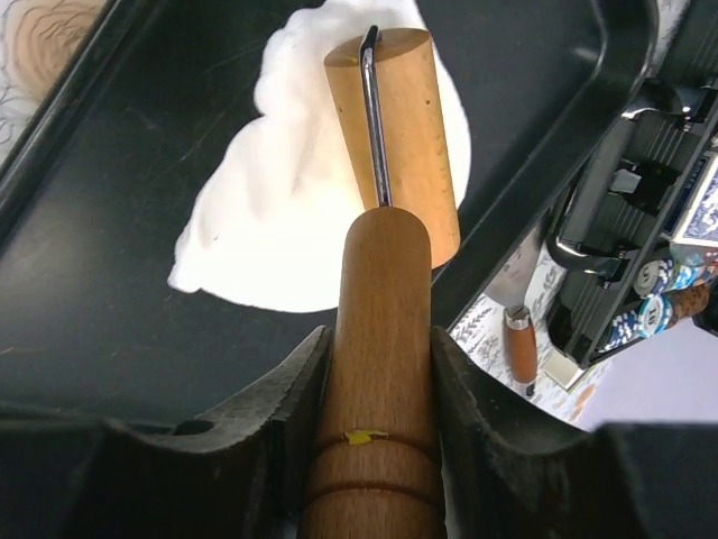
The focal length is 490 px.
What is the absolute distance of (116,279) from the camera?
0.642ft

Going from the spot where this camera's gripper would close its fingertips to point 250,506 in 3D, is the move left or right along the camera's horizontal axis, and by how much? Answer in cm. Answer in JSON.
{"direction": "left", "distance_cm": 1.9}

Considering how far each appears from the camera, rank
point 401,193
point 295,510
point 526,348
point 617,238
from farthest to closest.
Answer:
1. point 526,348
2. point 617,238
3. point 401,193
4. point 295,510

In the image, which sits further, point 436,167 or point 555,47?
point 555,47

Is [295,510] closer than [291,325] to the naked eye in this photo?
Yes

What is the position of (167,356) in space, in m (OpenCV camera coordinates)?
(-0.089, 0.041, 0.230)

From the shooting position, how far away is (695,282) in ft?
1.373

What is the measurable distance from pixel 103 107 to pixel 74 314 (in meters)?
0.083

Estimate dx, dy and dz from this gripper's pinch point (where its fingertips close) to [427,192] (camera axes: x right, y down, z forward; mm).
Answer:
(23, -51, 47)

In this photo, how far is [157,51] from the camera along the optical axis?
6.33 inches

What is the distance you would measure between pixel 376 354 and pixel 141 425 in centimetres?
17.8

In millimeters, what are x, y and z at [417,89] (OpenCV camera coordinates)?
(21, -64, 173)

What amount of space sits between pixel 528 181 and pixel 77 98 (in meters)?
0.246

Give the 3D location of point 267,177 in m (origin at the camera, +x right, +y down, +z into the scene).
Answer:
(-0.038, -0.038, 0.204)

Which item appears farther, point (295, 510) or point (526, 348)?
point (526, 348)

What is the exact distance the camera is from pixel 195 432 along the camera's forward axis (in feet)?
0.230

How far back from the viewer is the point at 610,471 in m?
0.032

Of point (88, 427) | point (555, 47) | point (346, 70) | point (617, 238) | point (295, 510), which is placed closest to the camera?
point (88, 427)

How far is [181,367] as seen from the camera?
0.779 ft

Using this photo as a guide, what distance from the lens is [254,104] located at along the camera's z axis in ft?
0.618

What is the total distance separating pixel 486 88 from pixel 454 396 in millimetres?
202

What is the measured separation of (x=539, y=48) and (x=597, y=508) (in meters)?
0.268

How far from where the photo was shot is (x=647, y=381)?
0.627m

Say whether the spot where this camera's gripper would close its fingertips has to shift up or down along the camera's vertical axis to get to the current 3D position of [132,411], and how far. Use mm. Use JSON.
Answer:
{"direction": "down", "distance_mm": 48}

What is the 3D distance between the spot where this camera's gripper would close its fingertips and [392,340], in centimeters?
3.6

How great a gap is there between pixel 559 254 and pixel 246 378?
23.4 cm

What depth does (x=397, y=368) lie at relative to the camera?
10.8cm
